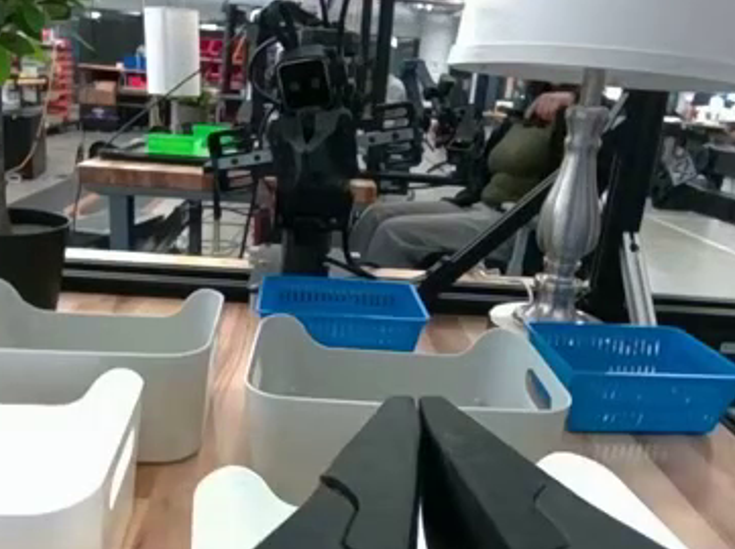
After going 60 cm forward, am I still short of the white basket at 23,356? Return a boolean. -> False
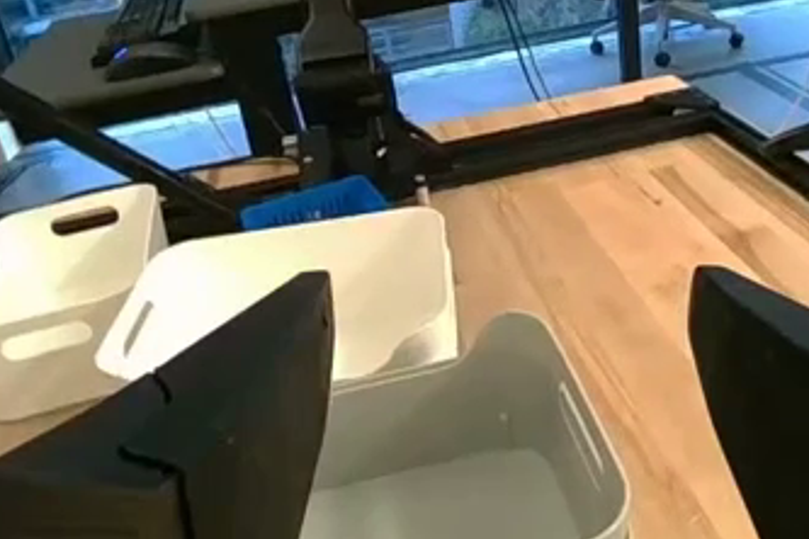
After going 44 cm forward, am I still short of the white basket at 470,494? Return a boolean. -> False
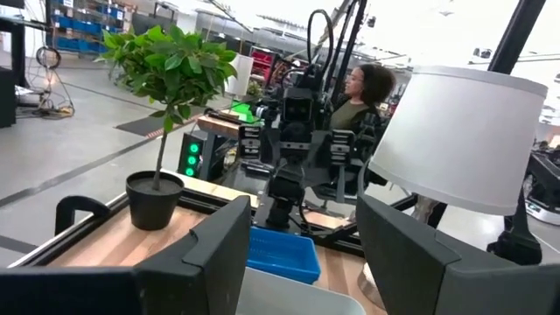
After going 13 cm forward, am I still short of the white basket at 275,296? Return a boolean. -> True
